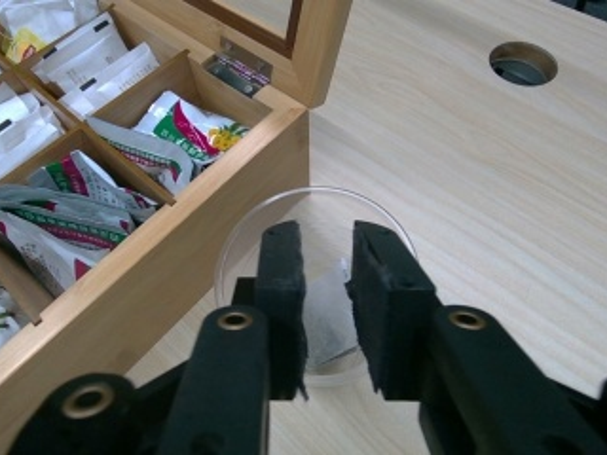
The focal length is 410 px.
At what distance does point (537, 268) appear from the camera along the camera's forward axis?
240 millimetres

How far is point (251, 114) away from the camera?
0.22m

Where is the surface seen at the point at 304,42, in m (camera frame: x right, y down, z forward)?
(0.000, -0.085, 0.189)

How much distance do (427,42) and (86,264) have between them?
0.30 meters

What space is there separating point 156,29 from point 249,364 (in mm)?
235

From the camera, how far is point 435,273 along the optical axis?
0.786ft

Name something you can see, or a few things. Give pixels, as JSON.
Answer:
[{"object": "tea bag", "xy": [327, 317]}]

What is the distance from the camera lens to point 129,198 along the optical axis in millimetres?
182

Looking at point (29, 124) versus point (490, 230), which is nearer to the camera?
point (29, 124)

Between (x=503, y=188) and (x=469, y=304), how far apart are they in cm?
8.4

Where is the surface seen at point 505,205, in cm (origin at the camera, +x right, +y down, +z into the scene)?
(12.6, -1.4, 26.0)

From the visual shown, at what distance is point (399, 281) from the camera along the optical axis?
3.05 inches

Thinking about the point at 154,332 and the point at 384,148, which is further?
the point at 384,148

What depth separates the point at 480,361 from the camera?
0.204ft

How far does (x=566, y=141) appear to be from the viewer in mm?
283

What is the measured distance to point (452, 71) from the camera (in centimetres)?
31.8

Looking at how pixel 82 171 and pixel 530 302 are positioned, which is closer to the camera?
pixel 82 171

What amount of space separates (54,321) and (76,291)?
0.044ft
